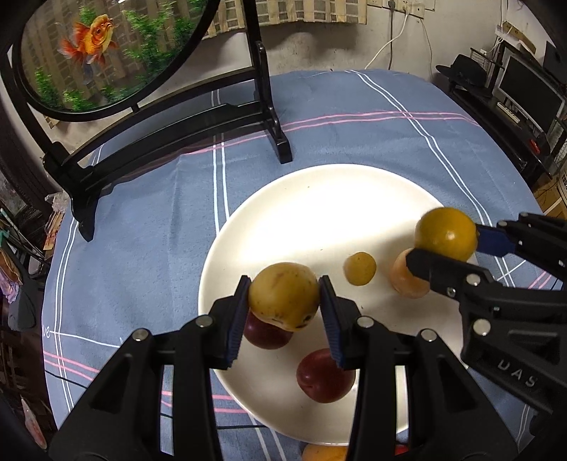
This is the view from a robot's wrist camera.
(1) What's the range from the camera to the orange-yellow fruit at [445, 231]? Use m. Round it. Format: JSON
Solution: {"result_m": 0.09}
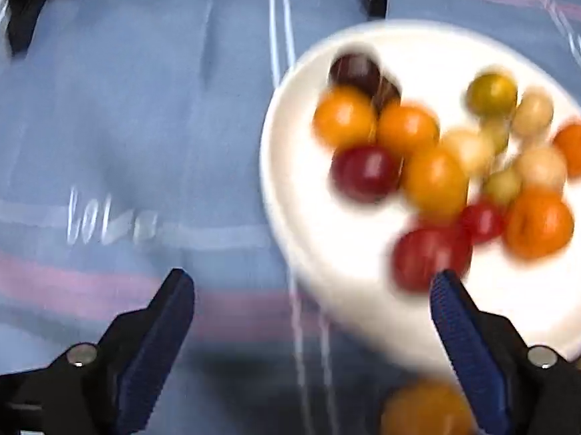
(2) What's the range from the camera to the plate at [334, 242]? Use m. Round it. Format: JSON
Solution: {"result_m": 0.22}
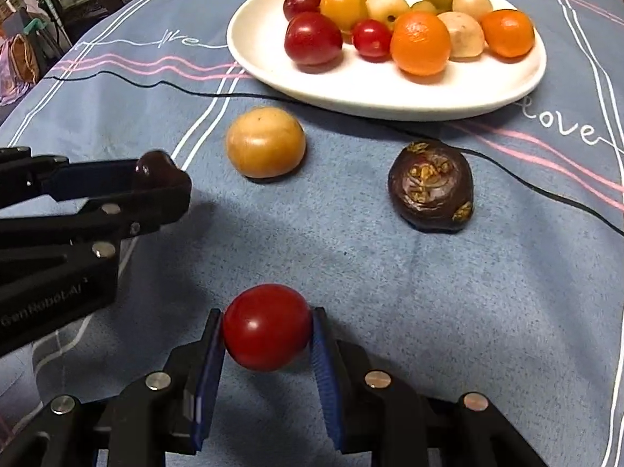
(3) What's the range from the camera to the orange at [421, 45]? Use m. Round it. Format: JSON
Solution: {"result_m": 0.16}
